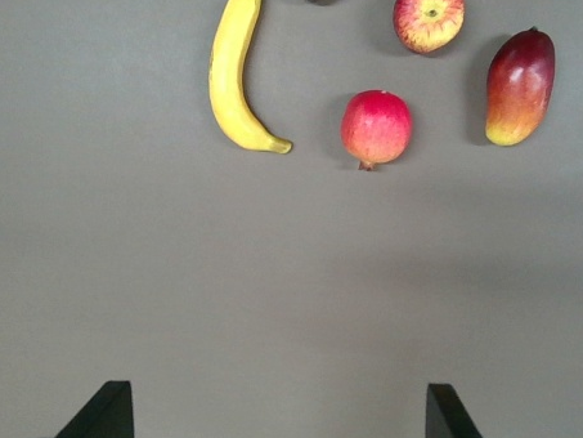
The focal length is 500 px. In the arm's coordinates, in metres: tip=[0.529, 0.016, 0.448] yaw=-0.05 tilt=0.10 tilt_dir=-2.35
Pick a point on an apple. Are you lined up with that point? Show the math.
Apple: at (427, 14)
Going straight down, the gripper lands at: (326, 210)
Error right in the picture ≈ 0.108 m
Error up in the picture ≈ 0.209 m
Picture right, in the arm's axes = (cos(yaw), sin(yaw)) = (cos(-0.05), sin(-0.05)) = (0.999, -0.050)
Picture up, in the arm's axes = (-sin(yaw), cos(yaw)) = (0.050, 0.999)
Move = error right × picture right + error up × picture up = 0.108 × (0.999, -0.050) + 0.209 × (0.050, 0.999) = (0.118, 0.203) m
Target = tip + move = (0.529, 0.016) + (0.118, 0.203) = (0.647, 0.219) m
Length of the move = √(0.118² + 0.203²) = 0.235 m
Lined up (within 0.02 m)? 0.235 ≥ 0.02, so no
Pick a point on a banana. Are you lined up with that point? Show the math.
Banana: at (236, 117)
Going straight down, the gripper lands at: (326, 210)
Error right in the picture ≈ -0.100 m
Error up in the picture ≈ 0.113 m
Picture right, in the arm's axes = (cos(yaw), sin(yaw)) = (cos(-0.05), sin(-0.05)) = (0.999, -0.050)
Picture up, in the arm's axes = (-sin(yaw), cos(yaw)) = (0.050, 0.999)
Move = error right × picture right + error up × picture up = -0.100 × (0.999, -0.050) + 0.113 × (0.050, 0.999) = (-0.094, 0.118) m
Target = tip + move = (0.529, 0.016) + (-0.094, 0.118) = (0.435, 0.134) m
Length of the move = √((-0.094)² + 0.118²) = 0.151 m
Lined up (within 0.02 m)? 0.151 ≥ 0.02, so no
